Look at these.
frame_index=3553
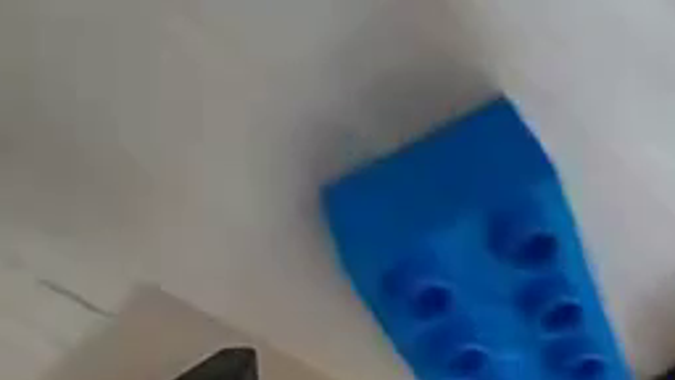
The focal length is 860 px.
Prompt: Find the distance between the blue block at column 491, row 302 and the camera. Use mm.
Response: around 123 mm

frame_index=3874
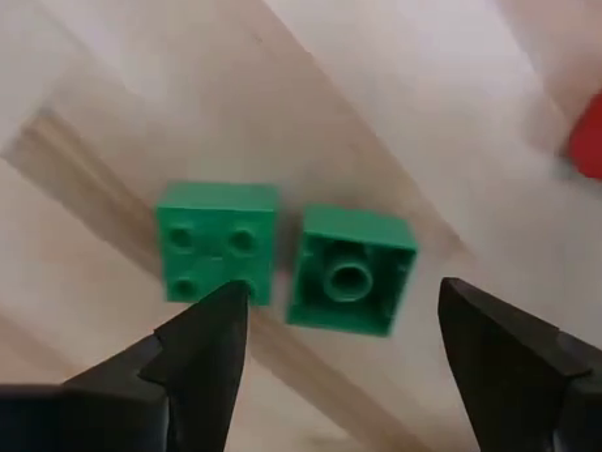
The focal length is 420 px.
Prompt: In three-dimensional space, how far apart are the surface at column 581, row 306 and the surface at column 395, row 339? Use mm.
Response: around 66 mm

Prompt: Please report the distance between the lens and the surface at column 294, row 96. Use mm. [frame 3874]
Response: around 119 mm

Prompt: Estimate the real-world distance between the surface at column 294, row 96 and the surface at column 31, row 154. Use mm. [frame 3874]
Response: around 83 mm

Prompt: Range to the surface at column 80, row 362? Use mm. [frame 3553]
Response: around 140 mm

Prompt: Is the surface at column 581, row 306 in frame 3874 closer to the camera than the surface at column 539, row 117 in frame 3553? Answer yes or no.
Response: no

